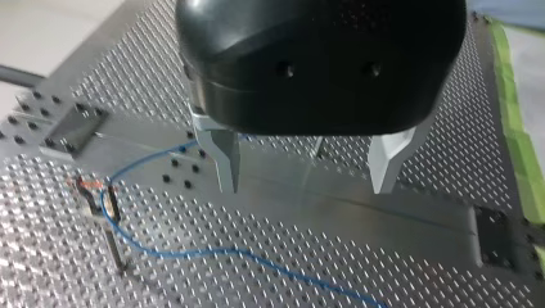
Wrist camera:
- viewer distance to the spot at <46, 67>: 162.5 centimetres
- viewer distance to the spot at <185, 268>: 46.3 centimetres
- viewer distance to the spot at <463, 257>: 53.6 centimetres
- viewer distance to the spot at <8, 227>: 46.1 centimetres
